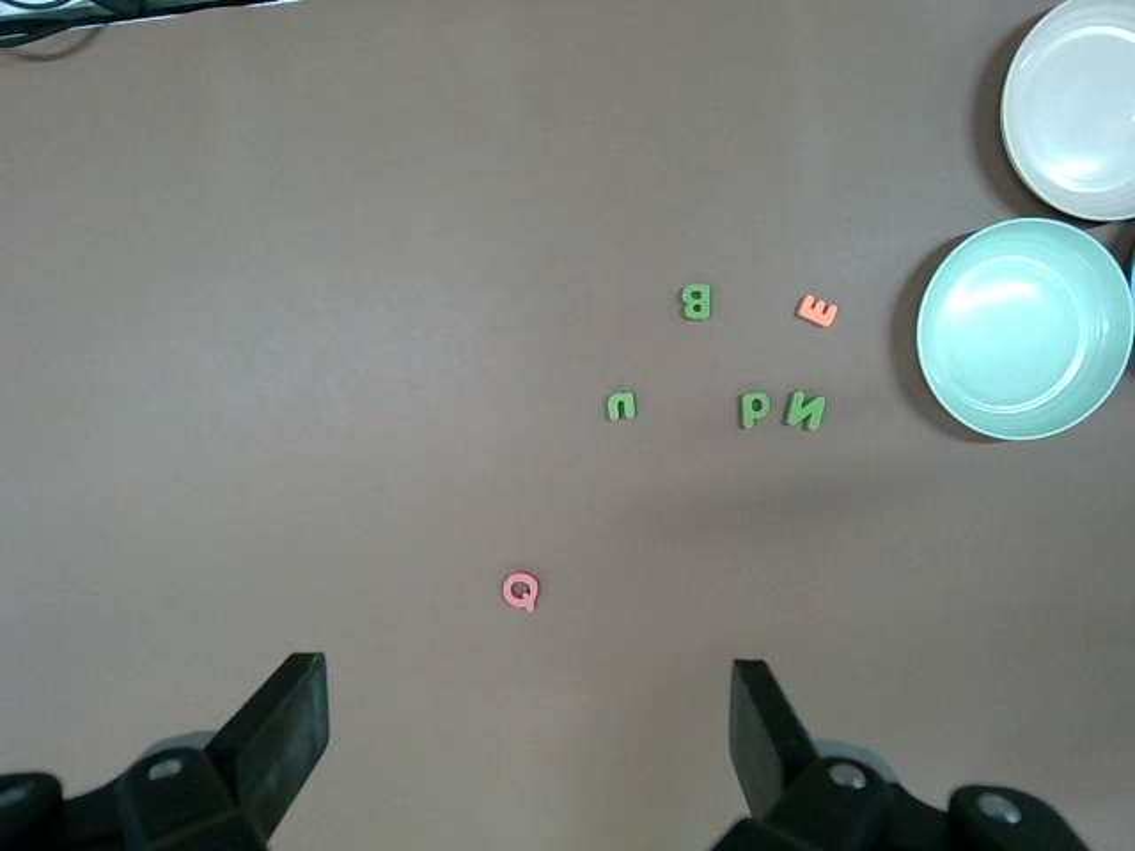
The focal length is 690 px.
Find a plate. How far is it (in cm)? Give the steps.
Pixel: (1025, 318)
Edge pixels: (1025, 218), (1025, 438)
Size in the image = 438 - 218 = 220 px
Physical size ~ 19.8 cm
Distance = focal length * physical size / size in the image = 690 * 19.8 / 220 = 62.1 cm
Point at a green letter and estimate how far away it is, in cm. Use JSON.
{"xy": [699, 293], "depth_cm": 63.1}
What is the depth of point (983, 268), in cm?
62.8
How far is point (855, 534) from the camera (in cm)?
65.6
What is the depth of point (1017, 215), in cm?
63.2
